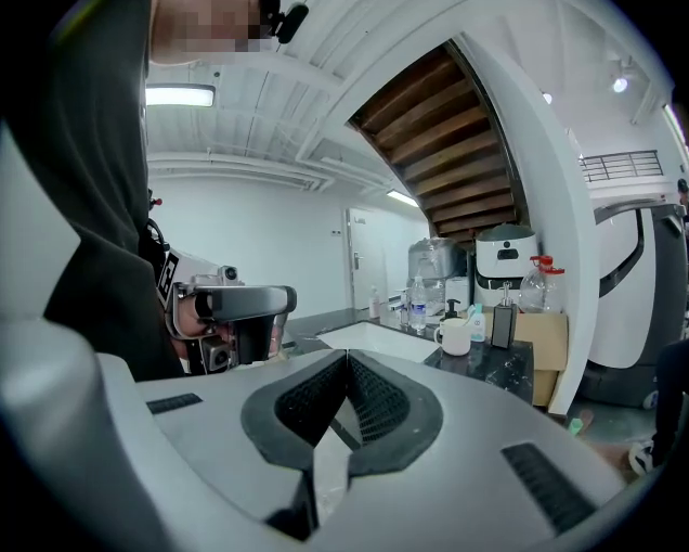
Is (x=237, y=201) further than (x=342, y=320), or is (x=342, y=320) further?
(x=237, y=201)

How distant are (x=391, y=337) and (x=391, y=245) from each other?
3.283m

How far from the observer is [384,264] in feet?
11.595

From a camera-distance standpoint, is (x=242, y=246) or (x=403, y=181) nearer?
(x=403, y=181)

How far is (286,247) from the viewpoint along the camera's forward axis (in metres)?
2.416

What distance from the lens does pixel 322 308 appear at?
2.730 m

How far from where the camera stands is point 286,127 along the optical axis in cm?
149.9

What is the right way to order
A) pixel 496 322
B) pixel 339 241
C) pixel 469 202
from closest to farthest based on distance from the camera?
1. pixel 496 322
2. pixel 469 202
3. pixel 339 241

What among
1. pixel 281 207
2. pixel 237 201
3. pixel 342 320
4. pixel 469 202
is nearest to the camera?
pixel 342 320

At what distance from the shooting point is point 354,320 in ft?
2.848

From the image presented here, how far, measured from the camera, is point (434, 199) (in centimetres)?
195.5

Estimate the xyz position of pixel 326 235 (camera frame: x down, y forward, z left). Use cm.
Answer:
(-70.0, 279.4, 31.3)

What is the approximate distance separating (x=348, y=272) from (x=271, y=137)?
2.449 metres

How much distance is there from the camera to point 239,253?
2045mm

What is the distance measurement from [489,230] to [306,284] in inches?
95.29

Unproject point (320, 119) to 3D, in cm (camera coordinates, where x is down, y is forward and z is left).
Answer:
(-155.7, 125.0, 25.2)

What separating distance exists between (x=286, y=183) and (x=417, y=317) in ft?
8.492

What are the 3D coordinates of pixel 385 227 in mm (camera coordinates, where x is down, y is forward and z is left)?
(-1119, 3597, -931)

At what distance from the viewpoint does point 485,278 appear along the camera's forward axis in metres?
1.083

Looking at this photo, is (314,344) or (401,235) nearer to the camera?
(314,344)

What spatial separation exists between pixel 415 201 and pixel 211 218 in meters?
2.828

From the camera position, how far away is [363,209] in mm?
3254

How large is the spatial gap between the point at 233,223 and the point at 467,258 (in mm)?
3173
